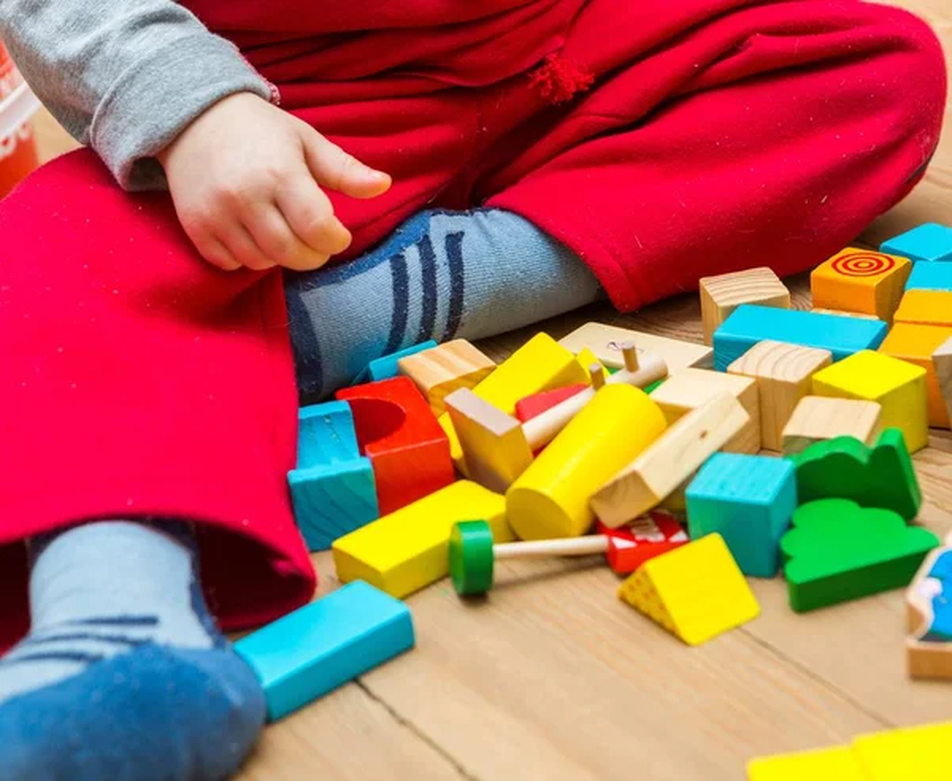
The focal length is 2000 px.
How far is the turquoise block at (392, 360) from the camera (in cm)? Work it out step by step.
Opposite edges: (362, 373), (435, 346)
True size: about 3.4 cm
Apparent size = sqrt((435 - 362)^2 + (373 - 346)^2) = 78 px
Depth = focal length * true size / apparent size = 2000 * 3.4 / 78 = 87.2 cm
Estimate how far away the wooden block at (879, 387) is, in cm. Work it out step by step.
Opposite edges: (813, 375), (927, 443)
True size: about 5.2 cm
Apparent size = sqrt((927 - 813)^2 + (443 - 375)^2) = 133 px
Depth = focal length * true size / apparent size = 2000 * 5.2 / 133 = 78.2 cm
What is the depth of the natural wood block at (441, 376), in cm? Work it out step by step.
Opposite edges: (432, 410), (492, 360)
True size: about 3.4 cm
Apparent size = sqrt((492 - 432)^2 + (410 - 360)^2) = 78 px
Depth = focal length * true size / apparent size = 2000 * 3.4 / 78 = 87.2 cm
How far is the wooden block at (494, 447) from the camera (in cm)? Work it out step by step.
Opposite edges: (467, 388), (502, 493)
True size: about 4.3 cm
Apparent size = sqrt((502 - 467)^2 + (493 - 388)^2) = 111 px
Depth = focal length * true size / apparent size = 2000 * 4.3 / 111 = 77.5 cm
